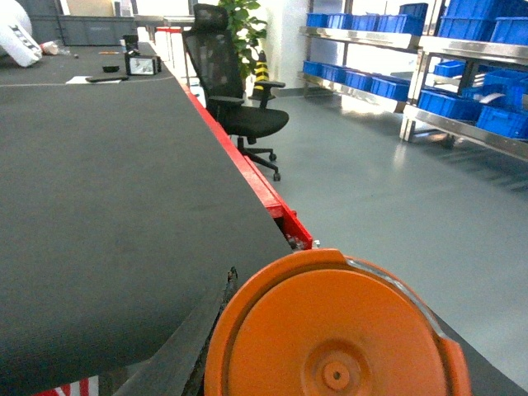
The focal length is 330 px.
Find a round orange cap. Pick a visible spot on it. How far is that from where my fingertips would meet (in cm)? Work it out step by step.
Where the fingertips would meet: pixel (299, 280), depth ~ 10.1 cm
Round orange cap: pixel (330, 331), depth ~ 6.5 cm
Ahead = object depth - fingertip depth = 6.5 - 10.1 = -3.6 cm
Right of the fingertips ~ 0.3 cm
Down from the fingertips ~ 0.2 cm
Straight-line distance = sqrt(ahead**2 + right**2 + down**2) = sqrt((-3.6)**2 + 0.3**2 + 0.2**2) = 3.6 cm
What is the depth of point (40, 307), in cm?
36.8
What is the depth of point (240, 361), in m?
0.065
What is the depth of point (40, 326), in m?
0.348
